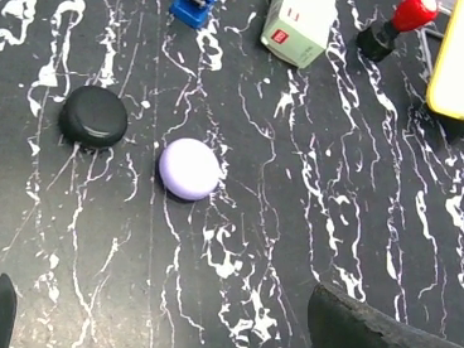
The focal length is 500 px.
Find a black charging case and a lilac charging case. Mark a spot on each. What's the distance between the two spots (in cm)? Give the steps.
Black charging case: pixel (93, 116), depth ≈ 35.7 cm
Lilac charging case: pixel (188, 168), depth ≈ 37.7 cm
Offset across the image ≈ 7.8 cm
Depth offset = 37.7 - 35.7 = 2.0 cm
Straight-line distance = sqrt(offset across the image^2 + depth offset^2) = sqrt(7.8^2 + 2.0^2) = 8.1 cm
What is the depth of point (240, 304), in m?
0.38
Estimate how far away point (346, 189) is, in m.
0.47
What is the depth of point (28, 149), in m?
0.35
